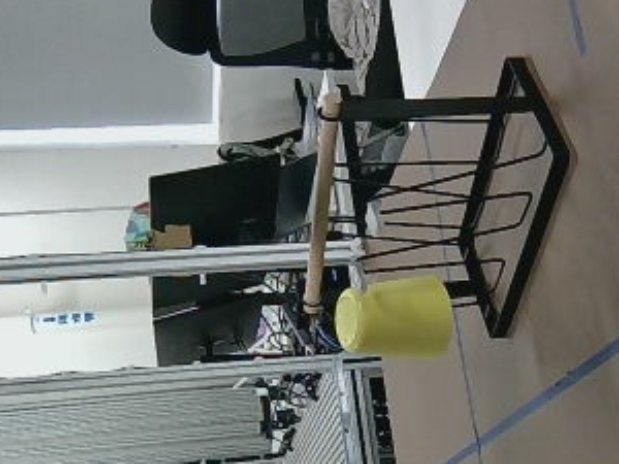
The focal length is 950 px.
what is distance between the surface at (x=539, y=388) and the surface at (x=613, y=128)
about 252 mm
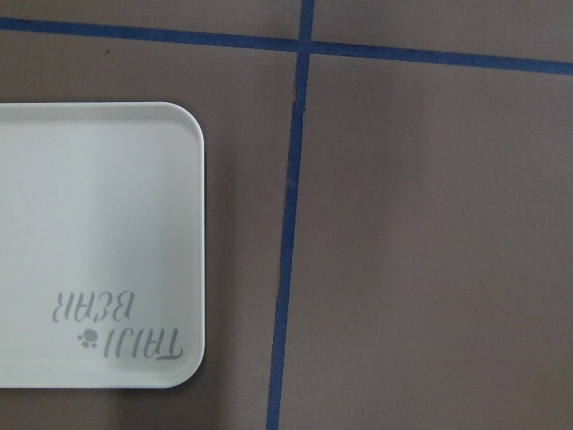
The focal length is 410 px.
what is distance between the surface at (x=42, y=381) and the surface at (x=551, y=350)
about 418 mm
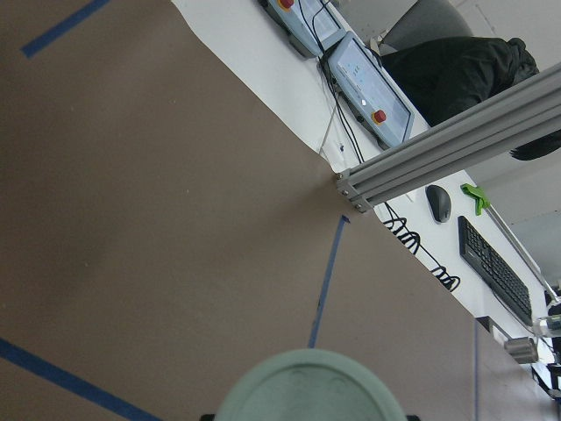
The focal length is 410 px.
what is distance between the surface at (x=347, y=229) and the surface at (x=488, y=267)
about 780 mm
